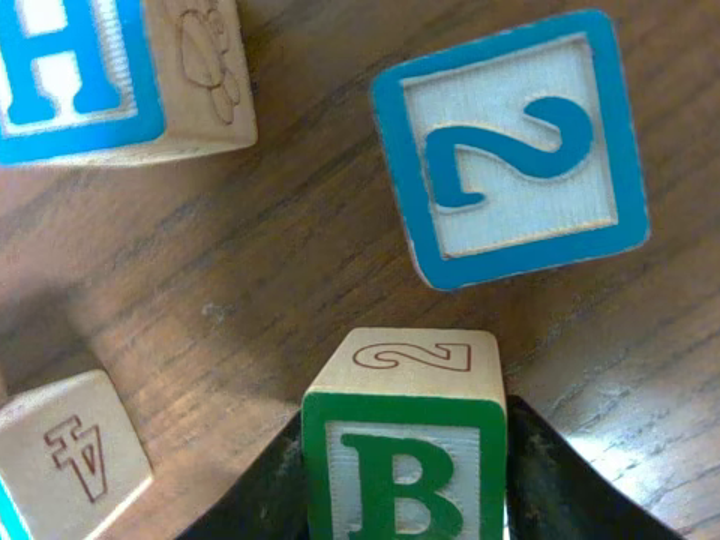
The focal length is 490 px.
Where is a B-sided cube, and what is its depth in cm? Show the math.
Position in the image: (405, 405)
Opposite edges: (303, 434), (506, 434)
Size in the image = 506 - 303 = 203 px
Physical size ≈ 3.1 cm
Depth = focal length · physical size / size in the image = 490 · 3.1 / 203 = 7.5 cm
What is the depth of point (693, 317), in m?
0.09
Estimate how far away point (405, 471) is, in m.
0.07
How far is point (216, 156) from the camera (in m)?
0.10
